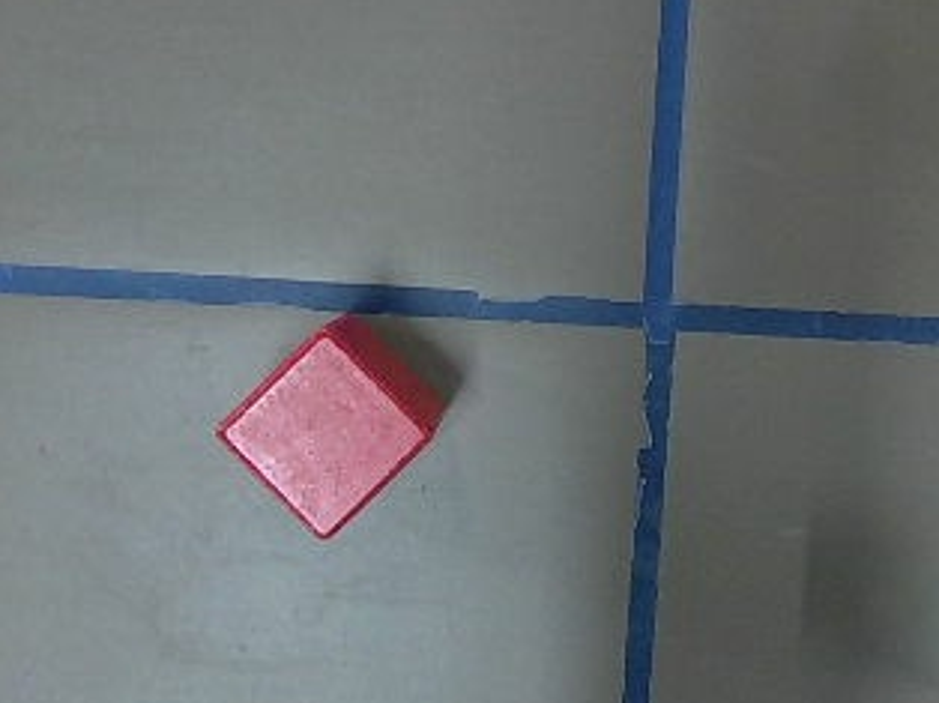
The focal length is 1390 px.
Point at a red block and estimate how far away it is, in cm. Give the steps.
Location: (336, 429)
Endpoints: (280, 365), (394, 479)
Span in pixels = √((394 − 280)² + (479 − 365)²) = 161 px
Real span ≈ 5.0 cm
Depth = focal length × real span / span in pixels = 1390 × 5.0 / 161 = 43.2 cm
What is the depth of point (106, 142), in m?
0.471
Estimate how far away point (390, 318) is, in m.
0.479
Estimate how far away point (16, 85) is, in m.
0.468
